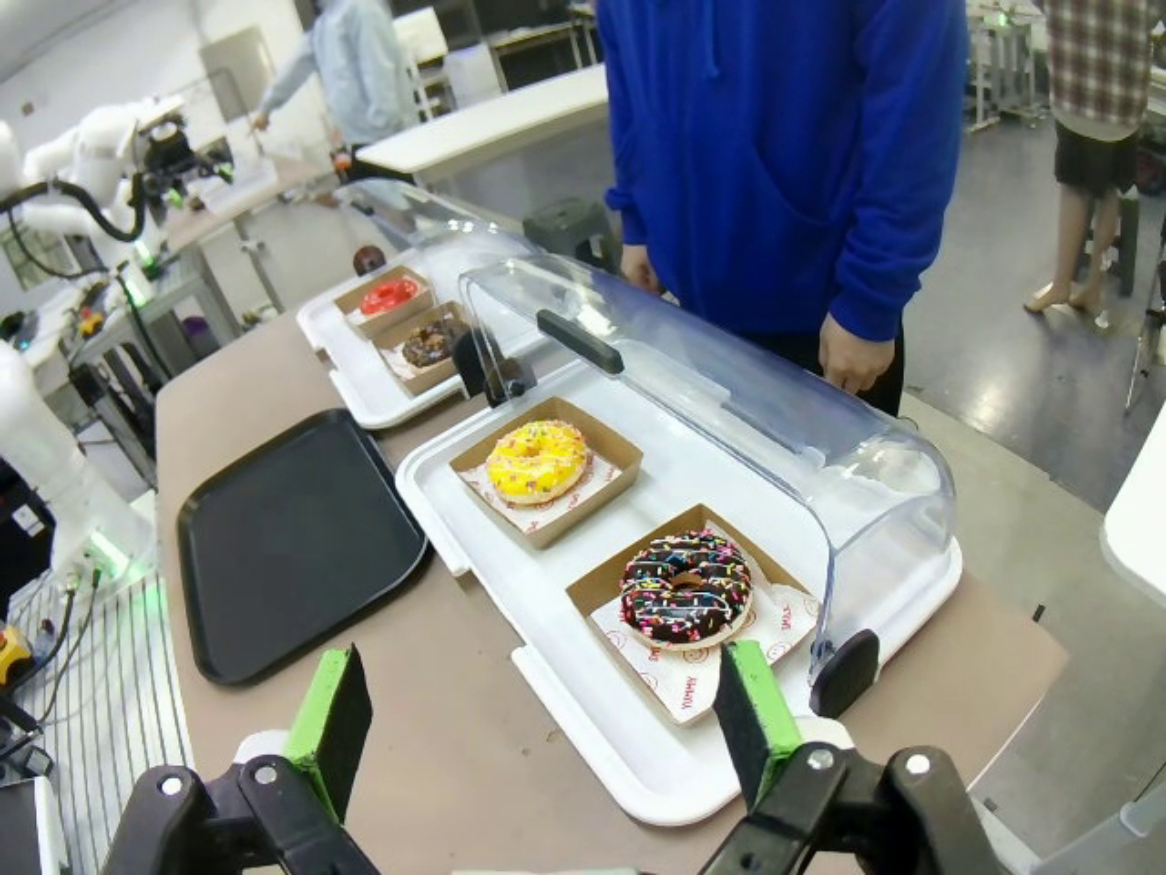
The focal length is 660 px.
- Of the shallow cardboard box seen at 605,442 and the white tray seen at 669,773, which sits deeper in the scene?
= shallow cardboard box
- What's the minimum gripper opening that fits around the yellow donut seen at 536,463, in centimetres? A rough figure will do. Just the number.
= 9
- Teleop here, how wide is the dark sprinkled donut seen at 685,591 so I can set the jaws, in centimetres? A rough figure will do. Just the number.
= 9
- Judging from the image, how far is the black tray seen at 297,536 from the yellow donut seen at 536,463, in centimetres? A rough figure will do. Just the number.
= 27
